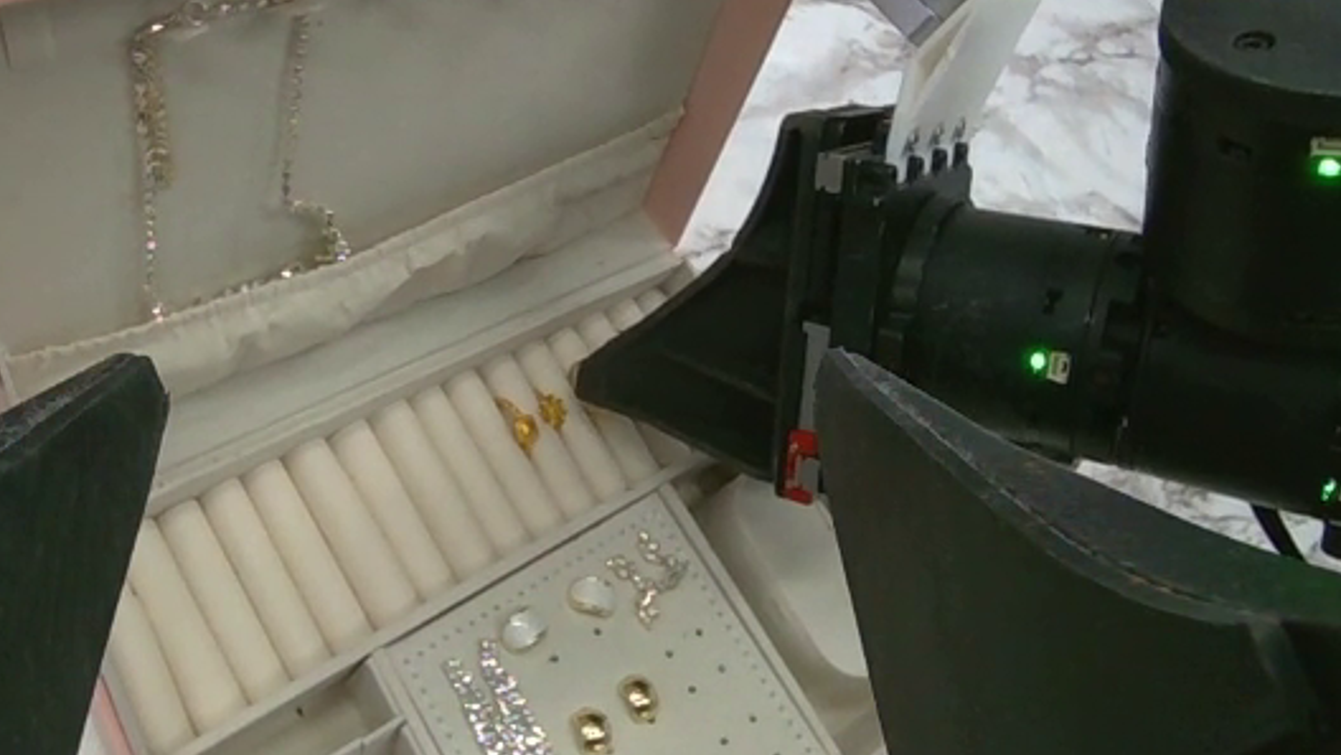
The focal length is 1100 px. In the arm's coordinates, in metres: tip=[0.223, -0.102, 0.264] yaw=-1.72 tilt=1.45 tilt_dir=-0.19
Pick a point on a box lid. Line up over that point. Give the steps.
Box lid: at (181, 29)
Where the gripper would land: (294, 663)
Offset right in the image ≈ -0.052 m
Offset up in the image ≈ 0.083 m
Image right, in the arm's axes = (cos(yaw), sin(yaw)) = (cos(-1.72), sin(-1.72)) = (-0.149, -0.989)
Image up, in the arm's axes = (-sin(yaw), cos(yaw)) = (0.989, -0.149)
Move = offset right × image right + offset up × image up = -0.052 × (-0.149, -0.989) + 0.083 × (0.989, -0.149) = (0.090, 0.039) m
New position = tip + move = (0.223, -0.102) + (0.090, 0.039) = (0.313, -0.063) m
Length of the move = √(0.090² + 0.039²) = 0.098 m
Lined up to begin with (within 0.02 m)? 0.098 ≥ 0.02, so no
